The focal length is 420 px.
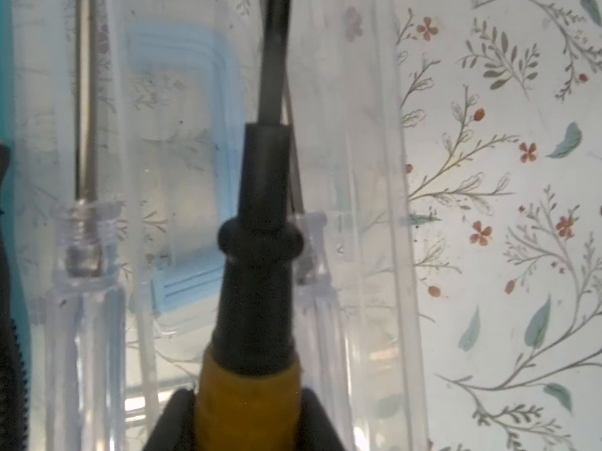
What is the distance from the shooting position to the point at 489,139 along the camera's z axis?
259 mm

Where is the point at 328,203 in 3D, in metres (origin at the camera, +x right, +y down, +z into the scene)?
(0.013, -0.012, 0.232)

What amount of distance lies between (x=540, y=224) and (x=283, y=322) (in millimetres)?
245

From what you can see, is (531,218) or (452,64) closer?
(452,64)

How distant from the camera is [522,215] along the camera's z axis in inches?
10.68

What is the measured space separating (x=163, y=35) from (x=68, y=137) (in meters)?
0.066

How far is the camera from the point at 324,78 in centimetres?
22.4

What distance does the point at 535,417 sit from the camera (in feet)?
0.946

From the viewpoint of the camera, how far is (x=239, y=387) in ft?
0.252

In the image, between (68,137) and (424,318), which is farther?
(424,318)

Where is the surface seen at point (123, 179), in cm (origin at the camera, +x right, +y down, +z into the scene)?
(-8.9, -2.2, 19.7)

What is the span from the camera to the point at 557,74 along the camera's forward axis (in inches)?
10.58

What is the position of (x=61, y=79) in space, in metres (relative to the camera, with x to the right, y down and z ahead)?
(-0.116, -0.066, 0.182)

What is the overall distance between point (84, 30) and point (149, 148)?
0.062 metres

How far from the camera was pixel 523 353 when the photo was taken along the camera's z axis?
0.922 feet

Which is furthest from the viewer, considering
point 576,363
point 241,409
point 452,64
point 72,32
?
point 576,363

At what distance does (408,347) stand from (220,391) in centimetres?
19.7

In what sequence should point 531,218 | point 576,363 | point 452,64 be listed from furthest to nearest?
point 576,363, point 531,218, point 452,64

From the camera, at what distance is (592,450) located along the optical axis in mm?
304

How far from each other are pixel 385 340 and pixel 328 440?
177mm

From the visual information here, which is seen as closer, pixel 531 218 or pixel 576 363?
pixel 531 218

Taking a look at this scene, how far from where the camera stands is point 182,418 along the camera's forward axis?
0.276 feet

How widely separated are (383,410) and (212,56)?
0.674ft
